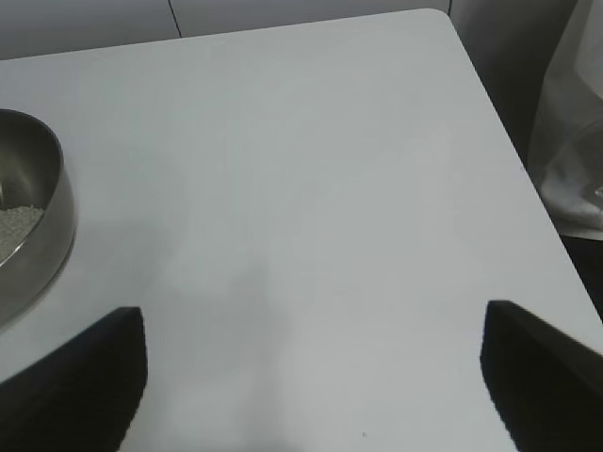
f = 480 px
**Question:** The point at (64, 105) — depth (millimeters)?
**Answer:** 550 millimeters

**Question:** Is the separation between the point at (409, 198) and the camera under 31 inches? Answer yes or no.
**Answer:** Yes

